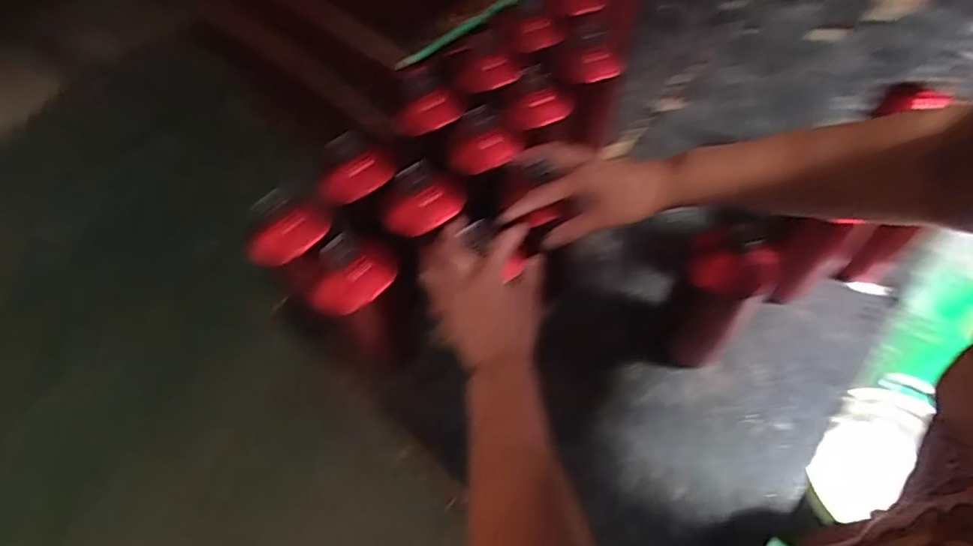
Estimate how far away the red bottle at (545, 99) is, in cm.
65.3
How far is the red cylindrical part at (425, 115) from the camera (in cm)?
68.0
